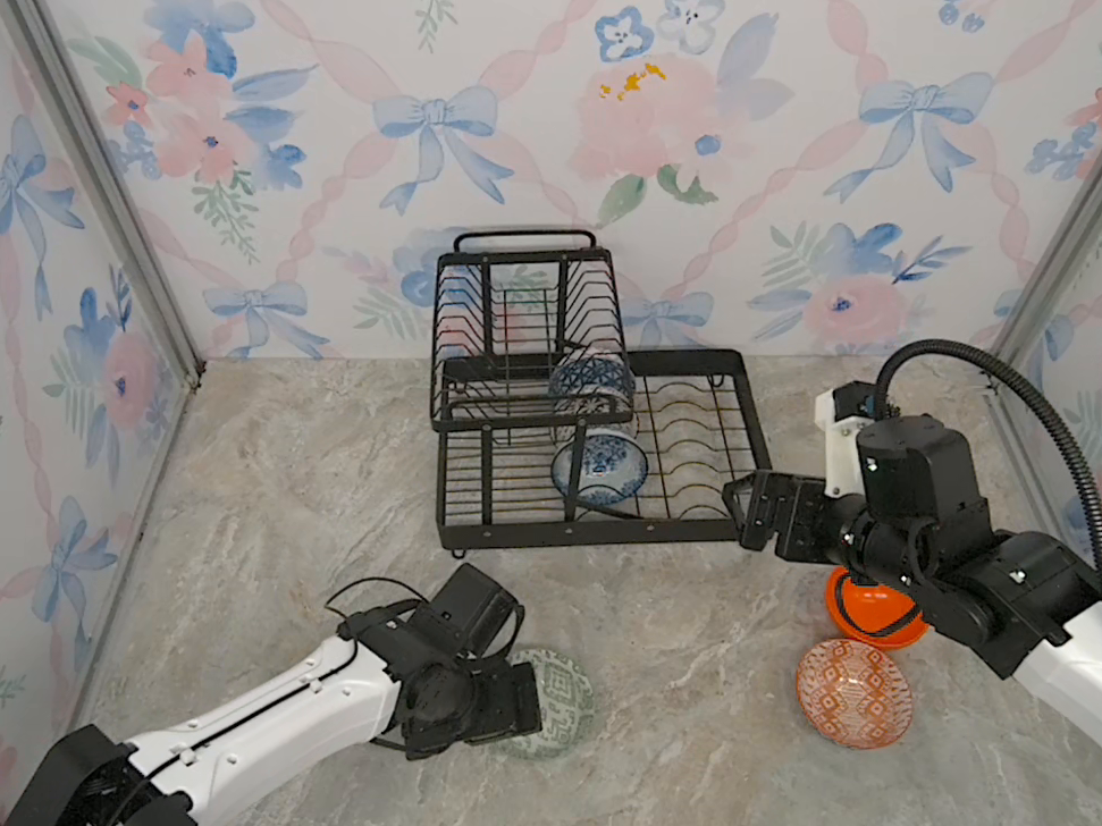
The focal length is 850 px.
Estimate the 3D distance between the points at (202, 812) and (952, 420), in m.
1.05
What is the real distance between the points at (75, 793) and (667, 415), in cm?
85.7
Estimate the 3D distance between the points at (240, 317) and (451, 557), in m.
0.49
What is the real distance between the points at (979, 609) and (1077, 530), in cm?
72.1
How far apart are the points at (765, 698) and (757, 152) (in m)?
0.63
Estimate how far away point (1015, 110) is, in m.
0.96
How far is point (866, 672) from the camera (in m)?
0.91
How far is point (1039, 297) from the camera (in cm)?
112.9
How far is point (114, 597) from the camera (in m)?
1.05
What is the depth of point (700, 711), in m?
0.91
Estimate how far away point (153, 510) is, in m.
1.13
